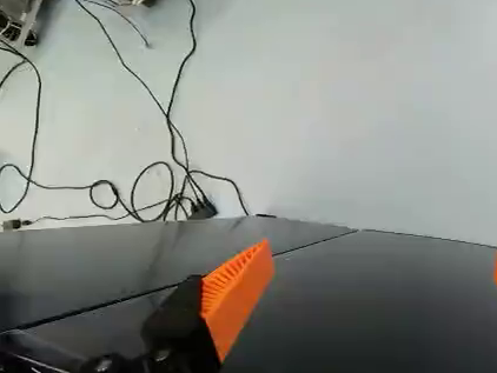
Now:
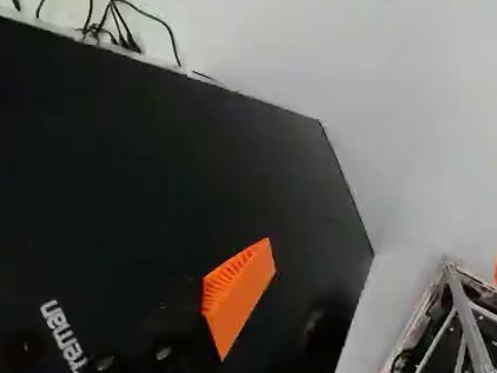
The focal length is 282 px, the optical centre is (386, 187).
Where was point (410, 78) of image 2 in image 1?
[440, 171]
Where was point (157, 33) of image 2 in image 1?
[226, 191]
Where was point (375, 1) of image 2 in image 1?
[392, 116]
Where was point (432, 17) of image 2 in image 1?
[445, 114]
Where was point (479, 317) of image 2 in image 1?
out of view
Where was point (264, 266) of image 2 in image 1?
on the gripper
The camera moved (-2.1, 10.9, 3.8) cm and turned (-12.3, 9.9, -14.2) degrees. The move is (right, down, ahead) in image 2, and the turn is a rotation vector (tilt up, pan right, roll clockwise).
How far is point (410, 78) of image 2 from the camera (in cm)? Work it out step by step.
Match in image 1: (440, 171)
Lens distortion: small
Without the rotation = (440, 171) rotated by (12.3, -9.9, 14.2) degrees = (402, 118)
Disparity in y = 118 - 78 = 40 px
Pixels from centre = 118 - 187 = -69 px
Depth = (focal length * move down - pixels from centre * move ahead) / disparity = (282 * 10.9 - (-69) * 3.8) / 40 = (3073.8 - (-262.2)) / 40 = 3336 / 40 = 83.4 cm
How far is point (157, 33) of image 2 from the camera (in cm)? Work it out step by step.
Match in image 1: (226, 191)
Lens distortion: small
Without the rotation = (226, 191) rotated by (12.3, -9.9, 14.2) degrees = (159, 73)
Disparity in y = 73 - 33 = 40 px
Pixels from centre = 73 - 187 = -114 px
Depth = (focal length * move down - pixels from centre * move ahead) / disparity = (282 * 10.9 - (-114) * 3.8) / 40 = (3073.8 - (-433.2)) / 40 = 3507 / 40 = 87.7 cm
